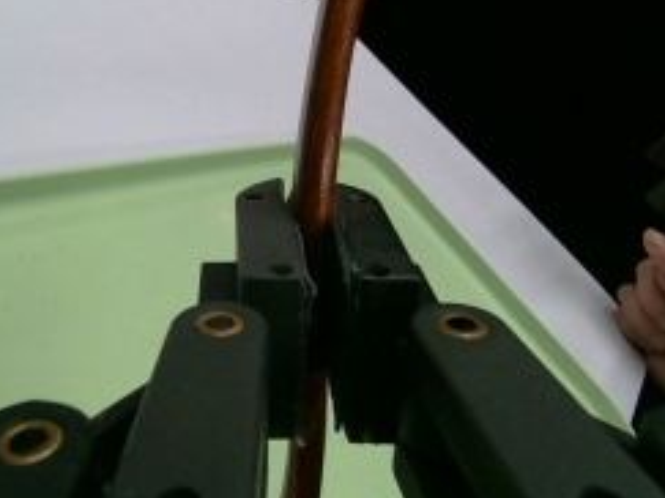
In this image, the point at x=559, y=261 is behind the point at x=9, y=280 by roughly 38 cm.
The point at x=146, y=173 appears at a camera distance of 26 cm.
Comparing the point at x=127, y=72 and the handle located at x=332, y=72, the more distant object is the point at x=127, y=72.
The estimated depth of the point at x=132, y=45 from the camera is 35 cm.
